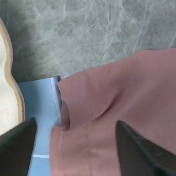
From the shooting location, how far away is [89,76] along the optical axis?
7.51 inches

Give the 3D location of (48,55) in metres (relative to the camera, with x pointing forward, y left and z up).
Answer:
(0.196, 0.035, 0.029)

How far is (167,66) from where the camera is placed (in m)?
0.178

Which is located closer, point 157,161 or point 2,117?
point 157,161

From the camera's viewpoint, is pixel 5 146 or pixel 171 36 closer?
pixel 5 146

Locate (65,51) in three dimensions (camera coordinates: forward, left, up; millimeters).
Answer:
(193, 20, 33)

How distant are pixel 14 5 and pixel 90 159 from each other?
0.518 ft

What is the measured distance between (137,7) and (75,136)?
122 mm

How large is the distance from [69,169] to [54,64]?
3.88 inches

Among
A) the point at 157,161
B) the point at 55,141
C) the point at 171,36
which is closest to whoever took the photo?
the point at 157,161

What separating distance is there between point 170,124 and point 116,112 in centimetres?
4.6

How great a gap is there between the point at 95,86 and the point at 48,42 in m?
0.058

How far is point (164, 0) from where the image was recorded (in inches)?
6.86

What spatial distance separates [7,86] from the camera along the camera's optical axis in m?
0.169

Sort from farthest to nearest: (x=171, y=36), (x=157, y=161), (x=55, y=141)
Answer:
1. (x=55, y=141)
2. (x=171, y=36)
3. (x=157, y=161)

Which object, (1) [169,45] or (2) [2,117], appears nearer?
(1) [169,45]

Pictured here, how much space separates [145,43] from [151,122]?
67 mm

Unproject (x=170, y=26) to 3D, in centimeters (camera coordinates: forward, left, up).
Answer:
(17.5, -6.6, 4.9)

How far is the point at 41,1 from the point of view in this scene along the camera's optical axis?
0.193 metres

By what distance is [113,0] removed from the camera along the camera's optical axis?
0.181 metres

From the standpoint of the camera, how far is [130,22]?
18.1 centimetres

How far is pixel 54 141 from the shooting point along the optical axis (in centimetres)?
19.7

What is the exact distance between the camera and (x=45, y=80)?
190 millimetres
